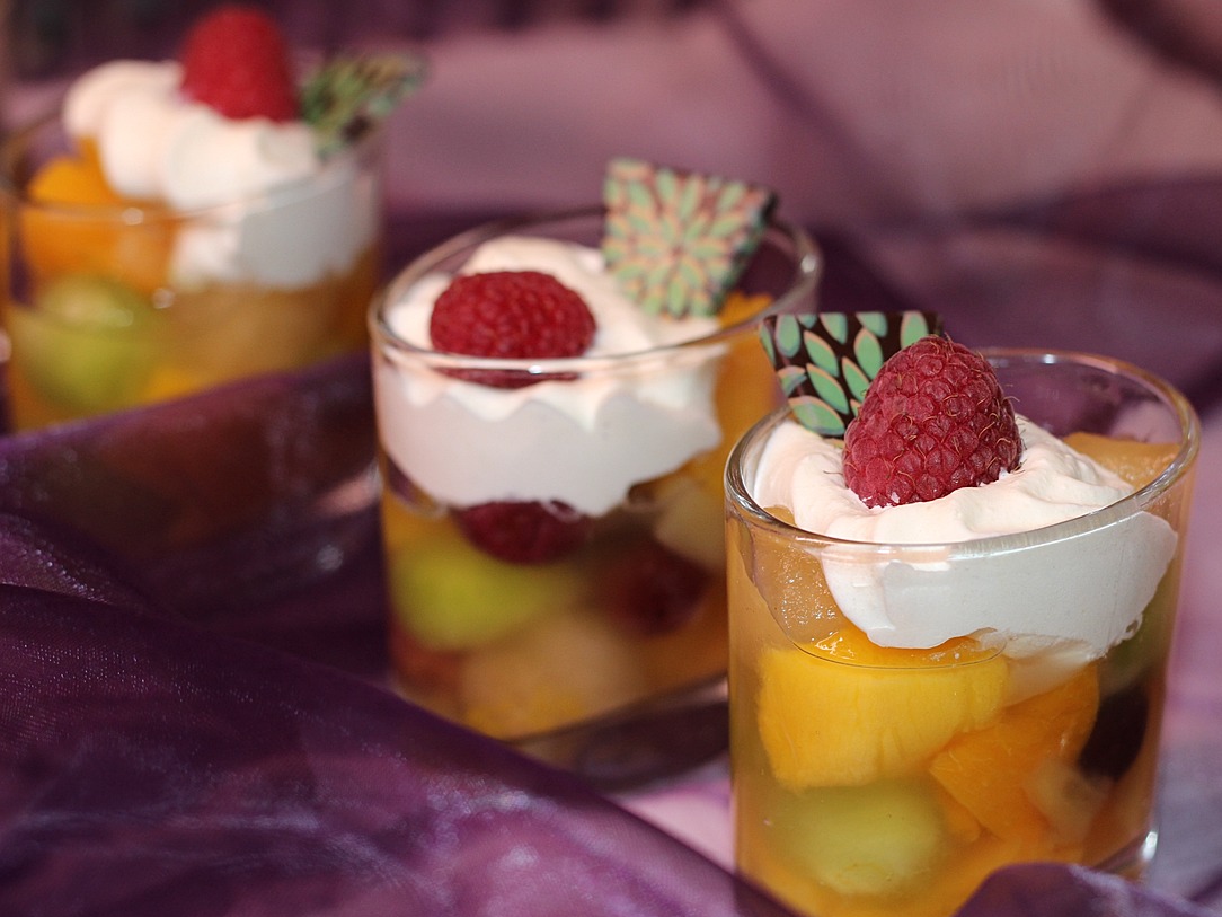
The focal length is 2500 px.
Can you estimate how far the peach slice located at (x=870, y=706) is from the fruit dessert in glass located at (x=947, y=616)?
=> 0.7 inches
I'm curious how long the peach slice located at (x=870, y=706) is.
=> 1.4 inches
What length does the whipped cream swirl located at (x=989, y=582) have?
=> 2.3 inches
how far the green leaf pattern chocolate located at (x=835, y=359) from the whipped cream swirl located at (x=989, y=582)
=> 2.4 inches
